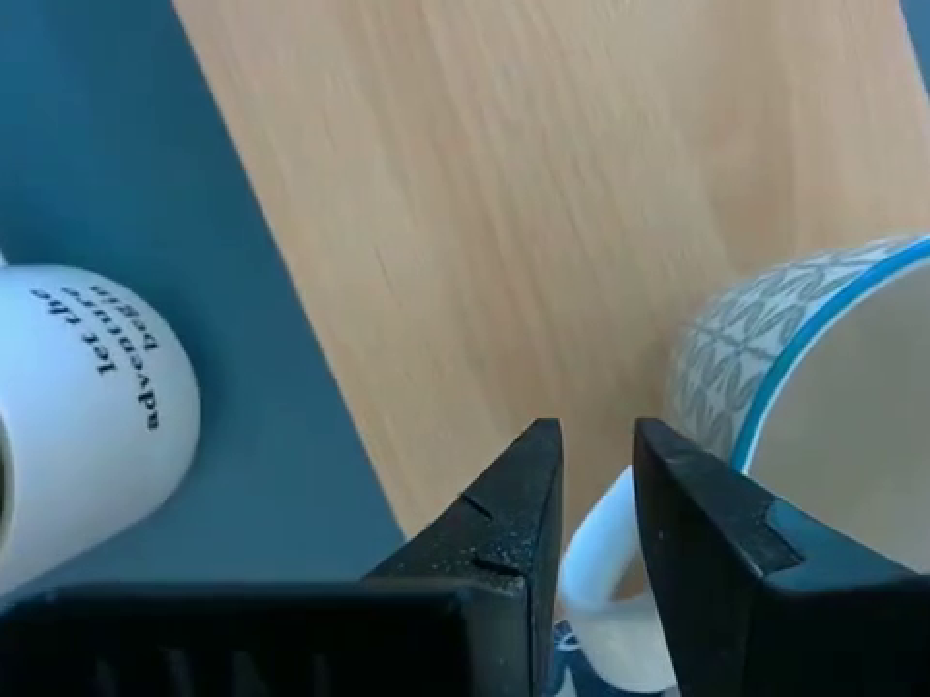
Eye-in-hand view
Input: Looking at the picture, would you say the white mug @ column 70, row 407 is left or right of the white handle @ column 617, row 626?
Output: Left.
Input: Judging by the image, which way, down or up, should the white mug @ column 70, row 407 go to reach the white handle @ column 617, row 626?
Output: Down.
Input: Looking at this image, if the gripper moves 30mm forward, will the fingertips travel beyond the white mug @ column 70, row 407?
Output: No.
